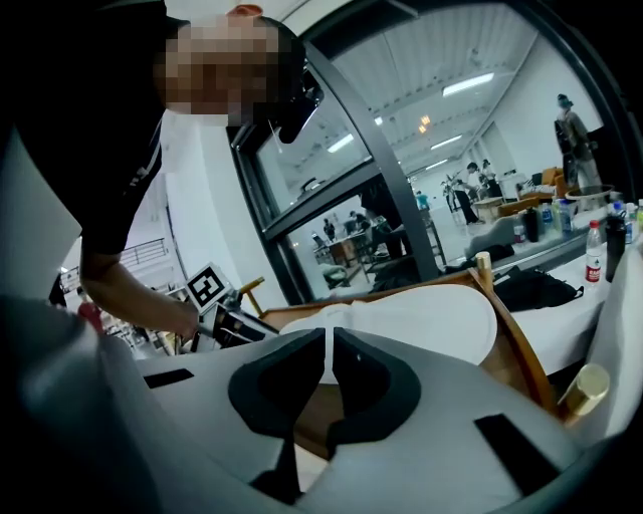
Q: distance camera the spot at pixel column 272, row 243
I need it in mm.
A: Estimated at 1123 mm.
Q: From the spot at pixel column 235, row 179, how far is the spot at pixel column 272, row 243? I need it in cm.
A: roughly 59 cm
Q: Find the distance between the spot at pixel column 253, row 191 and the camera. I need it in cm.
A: I'd say 104 cm.
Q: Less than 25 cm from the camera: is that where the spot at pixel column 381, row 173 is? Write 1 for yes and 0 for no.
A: 0
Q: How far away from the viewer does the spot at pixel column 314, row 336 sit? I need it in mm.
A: Roughly 91 mm.
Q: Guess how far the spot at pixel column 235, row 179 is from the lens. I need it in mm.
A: I'd say 999 mm.
